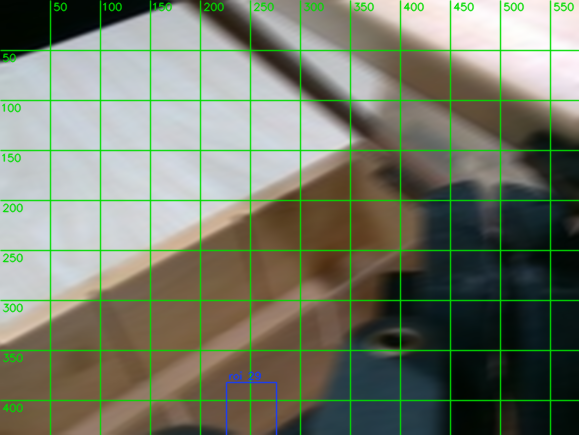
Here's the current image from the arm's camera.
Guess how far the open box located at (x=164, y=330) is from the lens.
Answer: 33.5cm
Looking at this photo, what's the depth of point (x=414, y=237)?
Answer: 33.3cm
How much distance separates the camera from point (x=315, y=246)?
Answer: 36.3cm
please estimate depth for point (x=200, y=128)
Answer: 52.9cm
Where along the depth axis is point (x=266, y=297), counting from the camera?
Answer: 36.5cm
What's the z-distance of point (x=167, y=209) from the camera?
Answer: 46.1cm
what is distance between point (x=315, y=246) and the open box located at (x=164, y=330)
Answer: 8.7cm
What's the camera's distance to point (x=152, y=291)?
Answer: 31.6cm
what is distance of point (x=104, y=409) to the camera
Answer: 34.1cm
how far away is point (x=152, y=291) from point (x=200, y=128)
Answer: 23.6cm
